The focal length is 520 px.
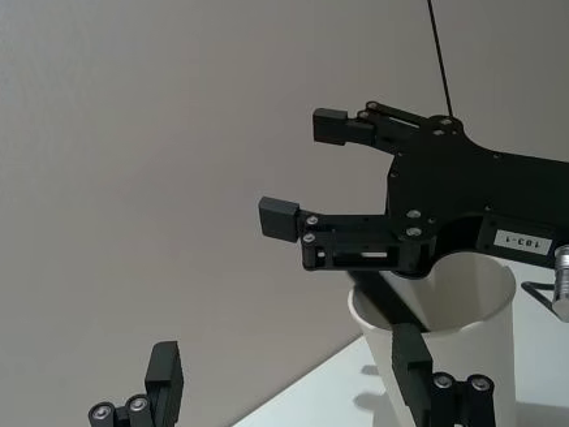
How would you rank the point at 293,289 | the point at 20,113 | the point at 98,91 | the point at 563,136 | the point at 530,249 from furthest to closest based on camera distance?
1. the point at 563,136
2. the point at 293,289
3. the point at 98,91
4. the point at 20,113
5. the point at 530,249

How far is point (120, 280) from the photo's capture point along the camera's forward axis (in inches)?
12.88

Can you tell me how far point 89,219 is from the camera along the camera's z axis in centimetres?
31.0

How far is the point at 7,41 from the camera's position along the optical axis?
0.27 meters

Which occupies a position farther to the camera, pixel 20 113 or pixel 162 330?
pixel 162 330

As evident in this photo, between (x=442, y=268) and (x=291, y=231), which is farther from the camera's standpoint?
(x=442, y=268)

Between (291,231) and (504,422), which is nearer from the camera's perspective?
(291,231)

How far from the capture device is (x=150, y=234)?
334 millimetres

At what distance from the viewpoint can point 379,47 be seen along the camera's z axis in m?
0.41

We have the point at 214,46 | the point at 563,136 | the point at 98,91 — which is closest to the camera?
the point at 98,91

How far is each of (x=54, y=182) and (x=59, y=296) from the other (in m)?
0.07

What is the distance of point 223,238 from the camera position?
1.193 feet

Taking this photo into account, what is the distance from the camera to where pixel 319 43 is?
38.2cm

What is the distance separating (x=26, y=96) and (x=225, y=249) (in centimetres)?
16.3

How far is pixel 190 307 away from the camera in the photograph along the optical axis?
357 millimetres

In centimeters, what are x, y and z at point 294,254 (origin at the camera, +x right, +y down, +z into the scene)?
(0.8, 3.1, 39.9)

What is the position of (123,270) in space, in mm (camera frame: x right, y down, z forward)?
(-103, 36, 327)

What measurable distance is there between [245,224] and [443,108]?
21.9cm

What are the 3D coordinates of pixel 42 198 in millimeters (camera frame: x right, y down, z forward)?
(-141, -9, 293)

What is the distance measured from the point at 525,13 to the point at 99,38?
0.41 meters

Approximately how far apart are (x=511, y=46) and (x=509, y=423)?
358 millimetres

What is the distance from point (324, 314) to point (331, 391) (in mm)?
58

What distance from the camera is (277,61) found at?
36.5 centimetres
